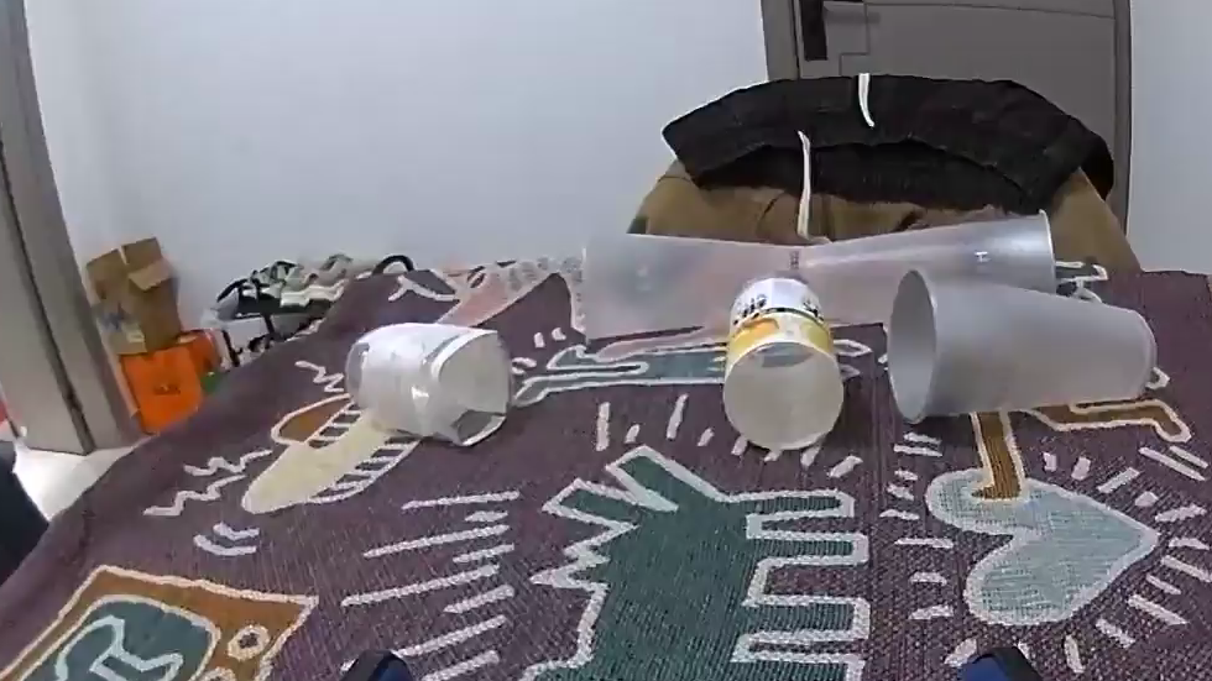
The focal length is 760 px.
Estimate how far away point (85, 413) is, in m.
2.32
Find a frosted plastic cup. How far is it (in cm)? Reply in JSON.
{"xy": [1015, 342], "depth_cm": 38.0}
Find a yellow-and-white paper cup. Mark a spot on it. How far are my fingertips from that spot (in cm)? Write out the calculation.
Where the fingertips would meet: at (694, 661), depth ≈ 12.9 cm
Yellow-and-white paper cup: at (779, 372), depth ≈ 38.6 cm
Ahead = object depth - fingertip depth = 38.6 - 12.9 = 25.7 cm
Right of the fingertips ≈ 4.6 cm
Down from the fingertips ≈ -7.6 cm
Straight-line distance = √(ahead² + right² + down²) = √(25.7² + 4.6² + (-7.6)²) = 27.2 cm
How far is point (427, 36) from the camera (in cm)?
169.9
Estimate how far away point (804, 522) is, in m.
0.35
